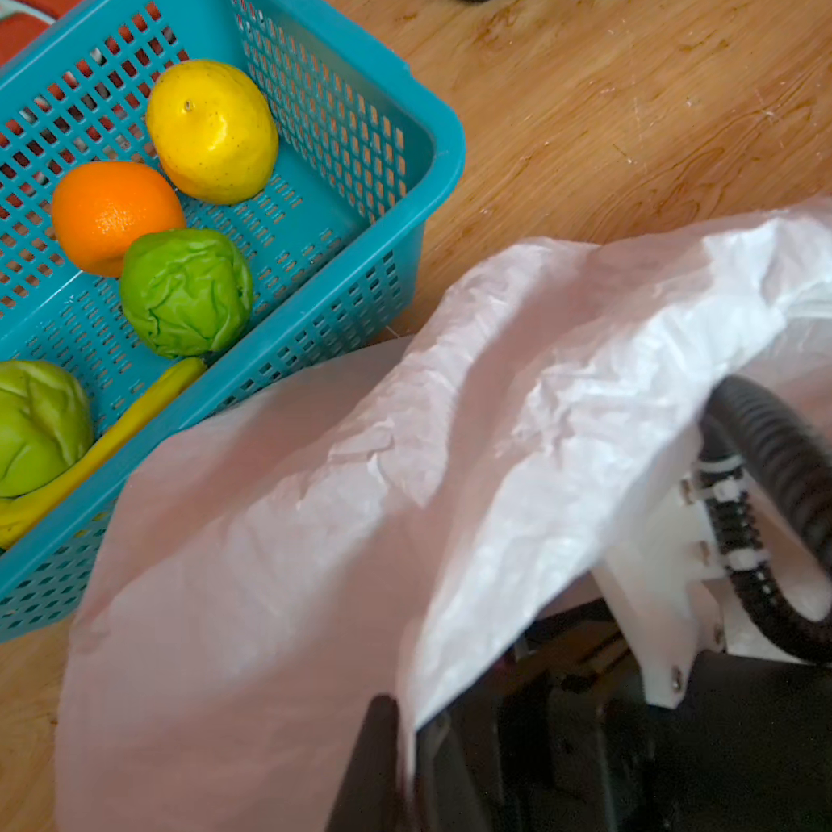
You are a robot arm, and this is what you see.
Suppose the yellow banana and the yellow fruit located at (206, 112) swapped positions. From the camera's view, which side of the yellow fruit located at (206, 112) would the yellow banana sit on, right or left? right
In image pixels, stepping by dx = x of the yellow banana minus x of the yellow fruit located at (206, 112) moves you which way, left or right? left
After rotating the image 180 degrees, would the yellow fruit located at (206, 112) be shown higher than the yellow banana? no
